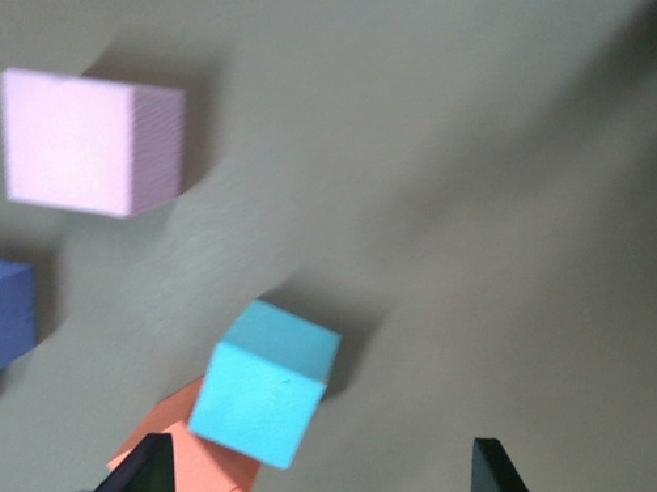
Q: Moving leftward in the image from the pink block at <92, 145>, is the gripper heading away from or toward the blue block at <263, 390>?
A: away from
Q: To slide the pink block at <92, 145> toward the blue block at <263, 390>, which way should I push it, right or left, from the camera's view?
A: right
